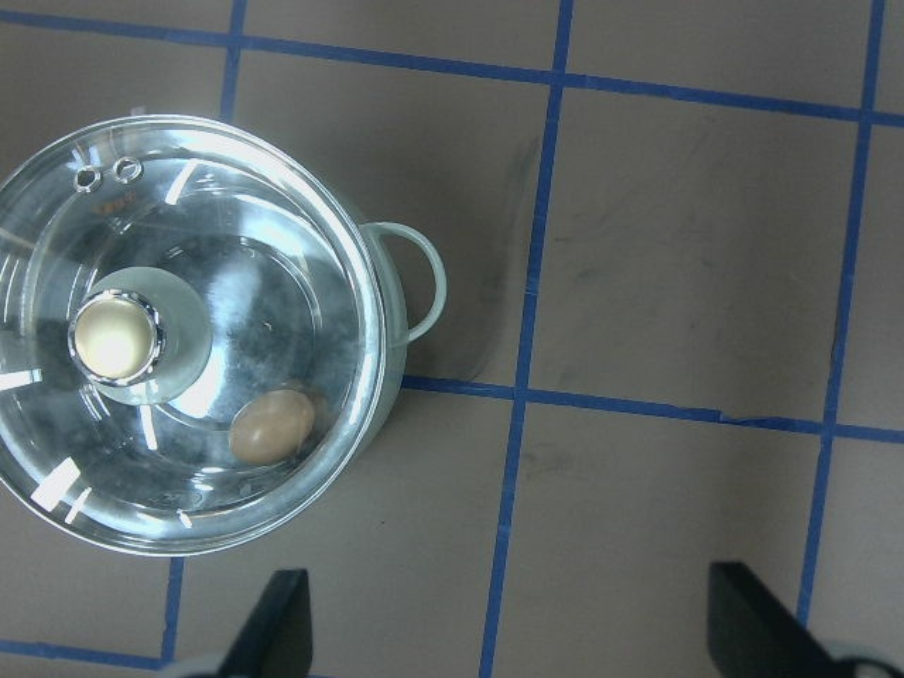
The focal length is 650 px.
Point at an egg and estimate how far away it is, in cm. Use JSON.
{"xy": [271, 427], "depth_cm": 40.4}
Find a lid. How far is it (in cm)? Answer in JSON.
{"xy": [192, 339], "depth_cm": 32.1}
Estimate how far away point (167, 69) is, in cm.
48.4
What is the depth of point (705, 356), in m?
0.497
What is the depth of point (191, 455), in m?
0.396
